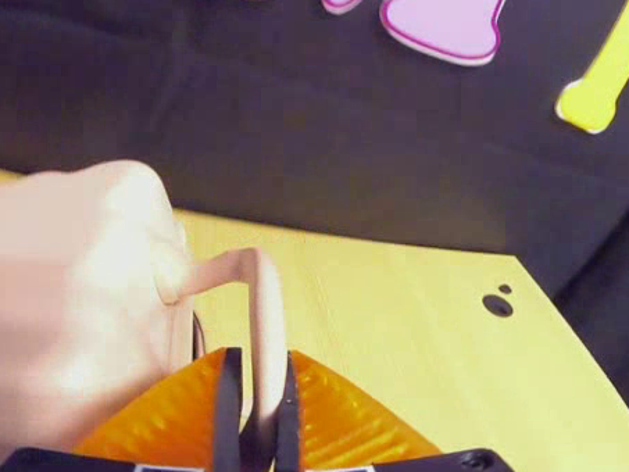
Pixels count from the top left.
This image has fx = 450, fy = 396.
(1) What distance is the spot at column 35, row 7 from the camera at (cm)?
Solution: 28.0 centimeters.
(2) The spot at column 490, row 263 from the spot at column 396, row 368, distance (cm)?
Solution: I'd say 34.0 centimeters.
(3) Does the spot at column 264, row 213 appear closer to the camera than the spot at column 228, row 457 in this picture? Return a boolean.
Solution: False
